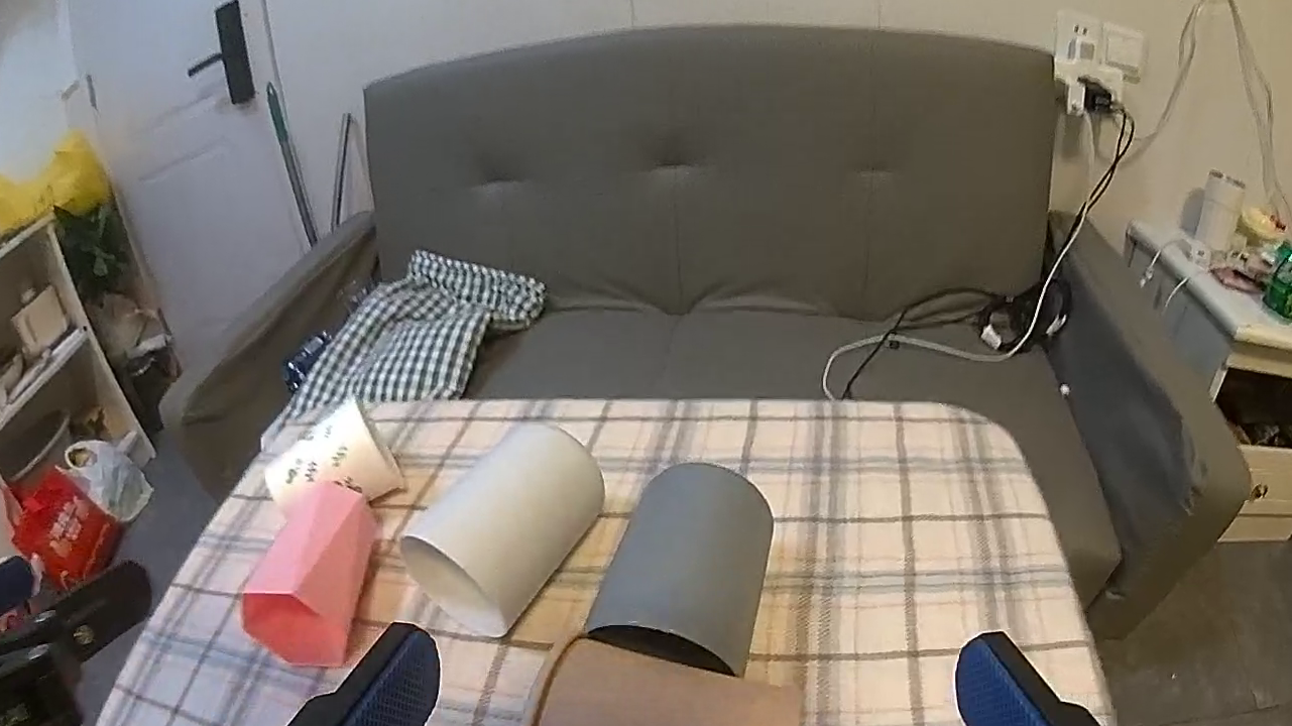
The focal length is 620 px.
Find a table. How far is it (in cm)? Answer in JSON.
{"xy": [915, 498], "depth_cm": 35.7}
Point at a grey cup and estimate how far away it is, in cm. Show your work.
Pixel: (685, 566)
Opposite edges: (622, 538), (763, 587)
Size in the image = √((763 − 622)² + (587 − 538)²) = 149 px
Actual size ≈ 6.5 cm
Distance from the camera = focal length × actual size ÷ size in the image = 620 × 6.5 ÷ 149 = 27.0 cm
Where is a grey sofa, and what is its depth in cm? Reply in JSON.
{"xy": [721, 206], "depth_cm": 87.7}
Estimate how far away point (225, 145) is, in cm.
101.2
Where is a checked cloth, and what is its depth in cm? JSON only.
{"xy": [408, 341], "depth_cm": 82.8}
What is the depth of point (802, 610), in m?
0.304
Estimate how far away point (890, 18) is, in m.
0.756
